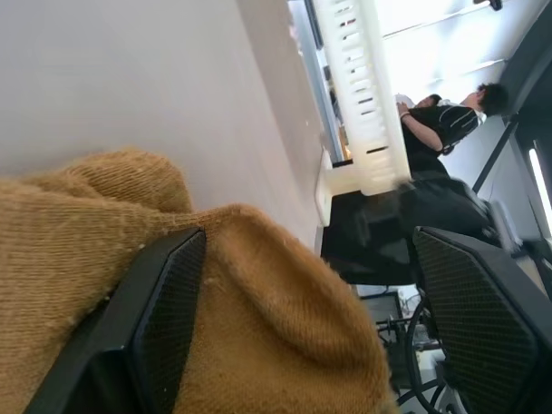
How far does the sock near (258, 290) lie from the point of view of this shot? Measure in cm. 10.0 centimetres
